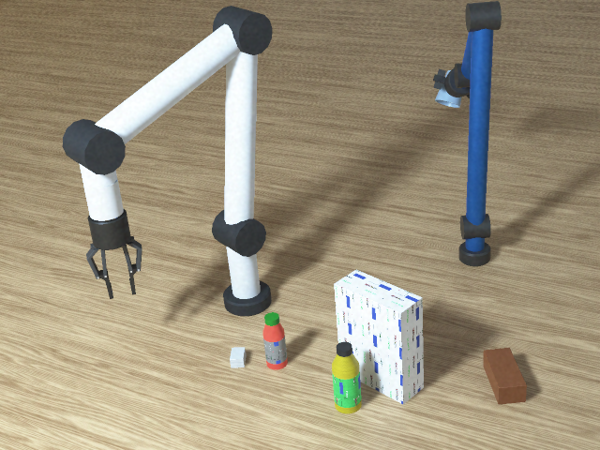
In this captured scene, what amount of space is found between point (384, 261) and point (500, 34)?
72.94 inches

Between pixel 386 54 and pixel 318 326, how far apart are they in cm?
187.2

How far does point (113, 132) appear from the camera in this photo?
1622mm

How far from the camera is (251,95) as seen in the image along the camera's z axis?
1815 mm

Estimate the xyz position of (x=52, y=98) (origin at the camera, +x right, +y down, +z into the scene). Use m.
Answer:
(-0.966, -0.491, 3.415)

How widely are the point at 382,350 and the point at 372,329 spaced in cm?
4.5

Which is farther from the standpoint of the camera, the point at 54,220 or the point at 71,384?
the point at 54,220

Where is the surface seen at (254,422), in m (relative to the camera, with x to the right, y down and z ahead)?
(-0.088, 0.382, 1.695)

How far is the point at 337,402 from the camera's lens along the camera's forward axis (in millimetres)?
1692

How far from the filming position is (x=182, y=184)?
8.696 feet

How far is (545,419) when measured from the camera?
64.48 inches

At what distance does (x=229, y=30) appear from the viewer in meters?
1.745

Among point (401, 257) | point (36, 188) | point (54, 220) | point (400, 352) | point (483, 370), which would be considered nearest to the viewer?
point (400, 352)

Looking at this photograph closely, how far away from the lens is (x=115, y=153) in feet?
5.379

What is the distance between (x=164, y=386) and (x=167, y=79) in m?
0.628

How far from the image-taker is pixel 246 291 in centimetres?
200.0

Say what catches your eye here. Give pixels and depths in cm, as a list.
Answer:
- bottle (346,380): 165.5 cm

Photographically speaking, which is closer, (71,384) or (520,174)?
(71,384)
